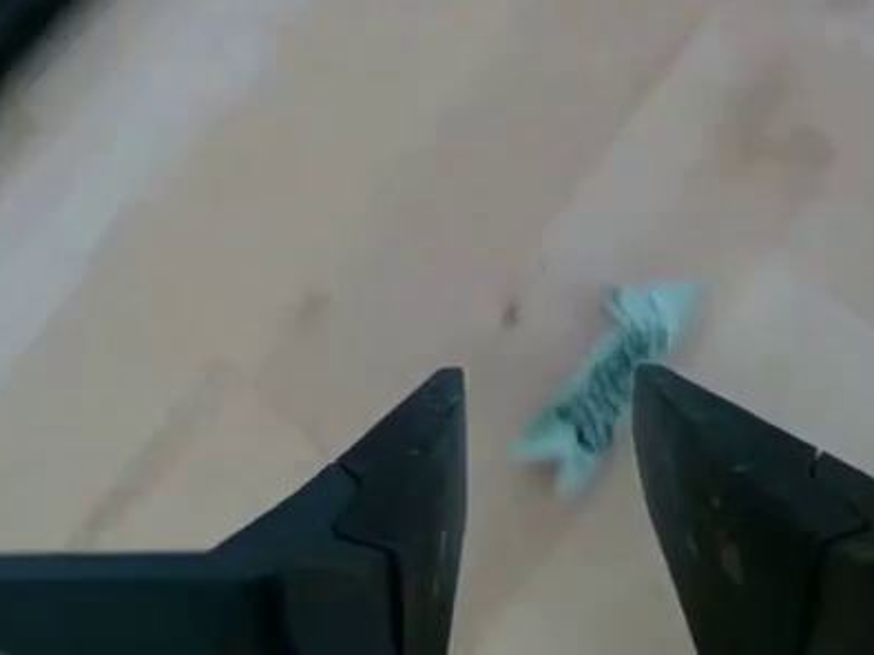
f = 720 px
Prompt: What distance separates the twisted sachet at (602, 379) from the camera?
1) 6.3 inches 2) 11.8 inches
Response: 1

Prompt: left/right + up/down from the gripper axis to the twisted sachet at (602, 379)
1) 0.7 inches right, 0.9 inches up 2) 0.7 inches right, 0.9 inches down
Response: 2

